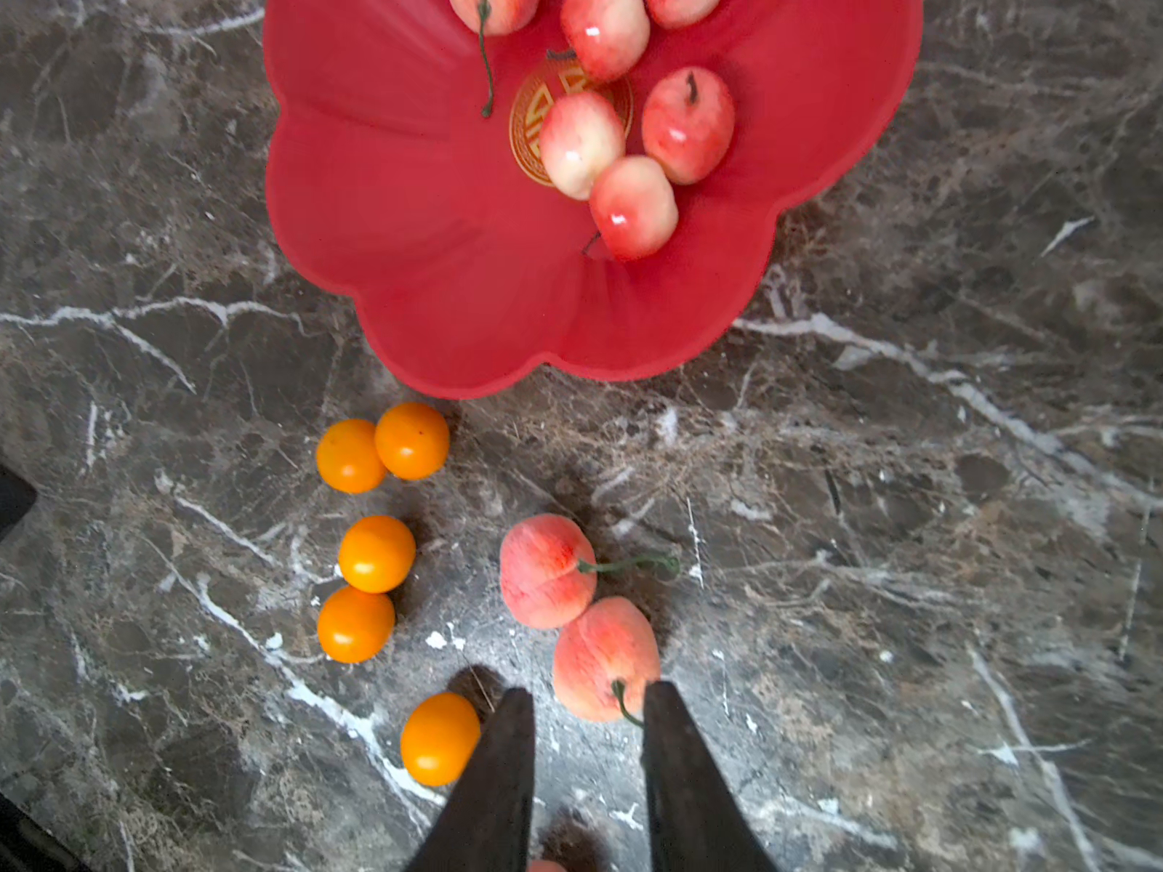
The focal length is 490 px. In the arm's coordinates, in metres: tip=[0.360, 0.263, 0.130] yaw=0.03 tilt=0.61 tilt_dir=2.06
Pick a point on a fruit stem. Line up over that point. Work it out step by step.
Fruit stem: at (665, 561)
Where the gripper would land: (672, 583)
Error right in the image ≈ -0.003 m
Error up in the image ≈ 0.009 m
Image right, in the arm's axes = (cos(yaw), sin(yaw)) = (cos(0.03), sin(0.03)) = (1.000, 0.030)
Image up, in the arm's axes = (-sin(yaw), cos(yaw)) = (-0.030, 1.000)
Move = error right * image right + error up * image up = -0.003 * (1.000, 0.030) + 0.009 * (-0.030, 1.000) = (-0.003, 0.009) m
Goal = tip + move = (0.360, 0.263) + (-0.003, 0.009) = (0.357, 0.272) m
Distance to move = sqrt((-0.003)^2 + 0.009^2) = 0.009 m
Lined up already (within 0.02 m)? 0.009 < 0.02, so yes
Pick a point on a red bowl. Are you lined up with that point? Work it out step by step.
Red bowl: at (413, 216)
Where the gripper would land: (672, 583)
Error right in the image ≈ -0.120 m
Error up in the image ≈ 0.157 m
Image right, in the arm's axes = (cos(yaw), sin(yaw)) = (cos(0.03), sin(0.03)) = (1.000, 0.030)
Image up, in the arm's axes = (-sin(yaw), cos(yaw)) = (-0.030, 1.000)
Move = error right * image right + error up * image up = -0.120 * (1.000, 0.030) + 0.157 * (-0.030, 1.000) = (-0.125, 0.153) m
Goal = tip + move = (0.360, 0.263) + (-0.125, 0.153) = (0.235, 0.416) m
Distance to move = sqrt((-0.125)^2 + 0.153^2) = 0.198 m
Lined up (within 0.02 m)? 0.198 >= 0.02, so no
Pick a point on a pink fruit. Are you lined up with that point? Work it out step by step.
Pink fruit: at (621, 34)
Where the gripper would land: (672, 583)
Error right in the image ≈ -0.013 m
Error up in the image ≈ 0.200 m
Image right, in the arm's axes = (cos(yaw), sin(yaw)) = (cos(0.03), sin(0.03)) = (1.000, 0.030)
Image up, in the arm's axes = (-sin(yaw), cos(yaw)) = (-0.030, 1.000)
Move = error right * image right + error up * image up = -0.013 * (1.000, 0.030) + 0.200 * (-0.030, 1.000) = (-0.019, 0.200) m
Goal = tip + move = (0.360, 0.263) + (-0.019, 0.200) = (0.341, 0.463) m
Distance to move = sqrt((-0.019)^2 + 0.200^2) = 0.201 m
Lined up (within 0.02 m)? 0.201 >= 0.02, so no
